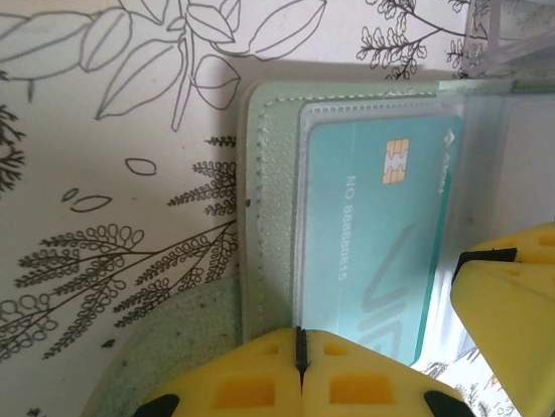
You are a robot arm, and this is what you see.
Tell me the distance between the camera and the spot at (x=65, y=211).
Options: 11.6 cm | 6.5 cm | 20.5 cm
6.5 cm
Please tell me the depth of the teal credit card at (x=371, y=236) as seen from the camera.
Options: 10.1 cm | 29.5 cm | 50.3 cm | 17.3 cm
10.1 cm
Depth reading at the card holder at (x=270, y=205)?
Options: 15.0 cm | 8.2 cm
8.2 cm
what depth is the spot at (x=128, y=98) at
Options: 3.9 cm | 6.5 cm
6.5 cm
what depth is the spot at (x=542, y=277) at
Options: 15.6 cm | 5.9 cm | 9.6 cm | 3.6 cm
9.6 cm
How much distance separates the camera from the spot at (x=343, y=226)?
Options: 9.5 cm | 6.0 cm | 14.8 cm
9.5 cm
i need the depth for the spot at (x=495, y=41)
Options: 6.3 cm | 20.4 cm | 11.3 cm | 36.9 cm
11.3 cm
